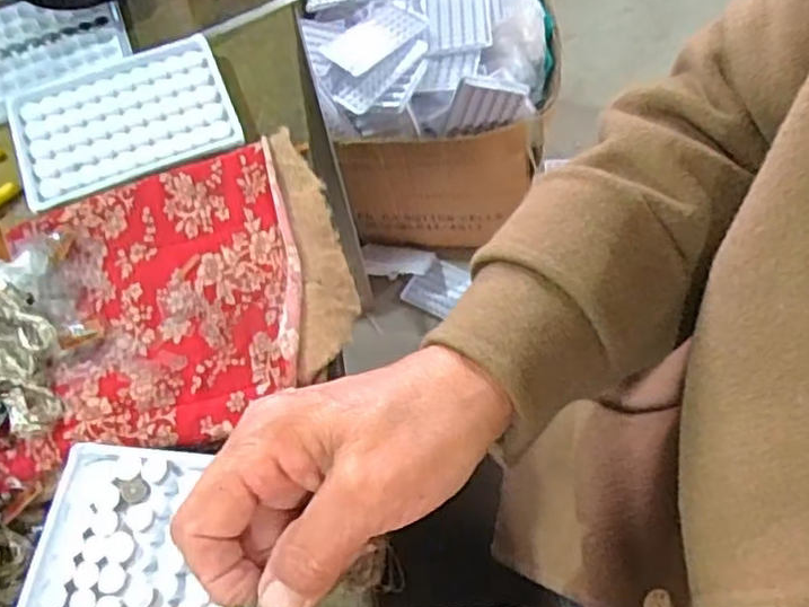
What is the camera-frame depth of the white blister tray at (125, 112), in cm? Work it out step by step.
Edges: (15, 159), (228, 89)
True size across the view ≈ 13.7 cm
Apparent size = √((228 - 15)² + (159 - 89)²) = 224 px
Focal length ≈ 720 px
Depth = focal length · true size / apparent size = 720 · 13.7 / 224 = 44.0 cm
